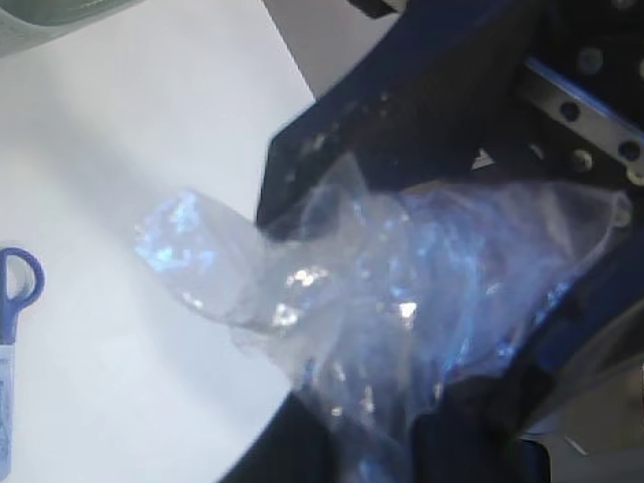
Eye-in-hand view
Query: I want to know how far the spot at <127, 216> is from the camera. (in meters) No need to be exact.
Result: About 0.47 m from the camera.
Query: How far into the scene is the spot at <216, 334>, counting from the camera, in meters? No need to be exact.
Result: The spot at <216, 334> sits about 0.51 m away.
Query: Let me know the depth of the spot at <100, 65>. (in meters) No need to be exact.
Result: The depth is 0.49 m.
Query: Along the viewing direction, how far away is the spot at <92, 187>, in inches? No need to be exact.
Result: 18 in or so.
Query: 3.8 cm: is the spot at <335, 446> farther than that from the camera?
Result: yes
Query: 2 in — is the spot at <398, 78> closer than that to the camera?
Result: no
